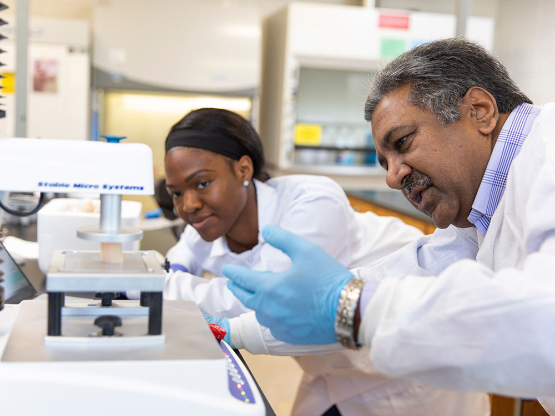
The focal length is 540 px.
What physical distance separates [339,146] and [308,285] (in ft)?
12.3

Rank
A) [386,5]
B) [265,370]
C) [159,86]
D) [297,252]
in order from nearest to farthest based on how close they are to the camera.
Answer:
[297,252], [265,370], [159,86], [386,5]

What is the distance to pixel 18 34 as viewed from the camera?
6.16 ft

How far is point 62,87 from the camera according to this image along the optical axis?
3701 mm

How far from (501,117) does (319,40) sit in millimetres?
3153

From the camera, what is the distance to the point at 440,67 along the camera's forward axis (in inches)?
40.8

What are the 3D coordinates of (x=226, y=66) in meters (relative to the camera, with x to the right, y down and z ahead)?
(-0.38, -1.05, 4.04)

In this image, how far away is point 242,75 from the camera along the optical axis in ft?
13.3

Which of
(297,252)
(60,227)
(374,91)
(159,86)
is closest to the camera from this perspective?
(297,252)

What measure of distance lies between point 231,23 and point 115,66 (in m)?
0.90

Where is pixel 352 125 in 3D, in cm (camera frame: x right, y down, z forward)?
(61, -67, 440)

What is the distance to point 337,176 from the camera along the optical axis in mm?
4398

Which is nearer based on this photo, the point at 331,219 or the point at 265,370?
the point at 331,219

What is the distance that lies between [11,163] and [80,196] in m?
1.90

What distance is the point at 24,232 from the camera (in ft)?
6.97

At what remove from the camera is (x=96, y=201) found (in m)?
1.78

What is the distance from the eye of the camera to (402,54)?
1.16 meters

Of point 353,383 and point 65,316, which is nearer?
point 65,316

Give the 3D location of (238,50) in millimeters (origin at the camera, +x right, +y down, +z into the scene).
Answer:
(-287, -1173, 4035)

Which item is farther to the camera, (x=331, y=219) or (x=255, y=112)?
(x=255, y=112)

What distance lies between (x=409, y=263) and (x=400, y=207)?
175 cm

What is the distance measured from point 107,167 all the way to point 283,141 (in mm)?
3542

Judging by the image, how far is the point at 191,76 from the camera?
157 inches
